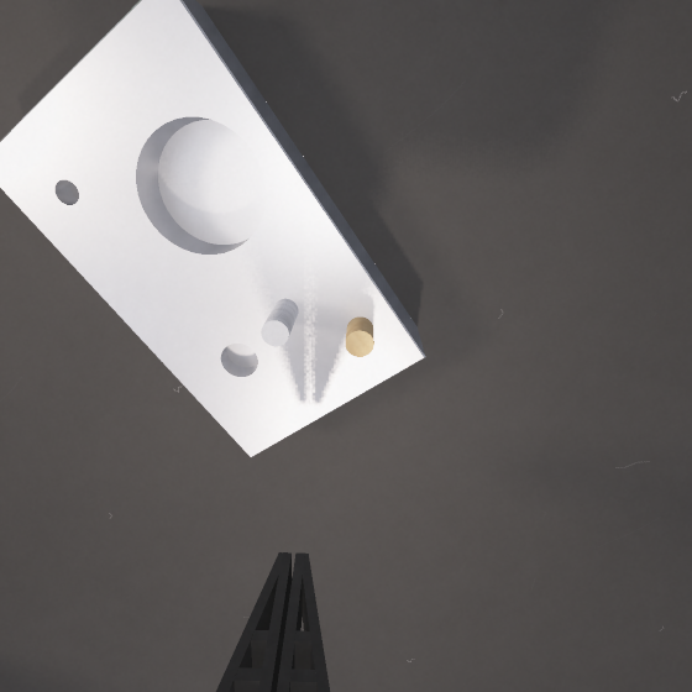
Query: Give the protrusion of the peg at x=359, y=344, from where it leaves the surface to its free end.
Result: About 1 centimeter
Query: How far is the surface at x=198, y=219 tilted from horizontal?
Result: About 0 deg
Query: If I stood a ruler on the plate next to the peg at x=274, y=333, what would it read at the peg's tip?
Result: About 2 centimeters
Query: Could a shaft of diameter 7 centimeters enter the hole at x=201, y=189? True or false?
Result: False
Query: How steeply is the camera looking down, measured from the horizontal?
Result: About 66 deg
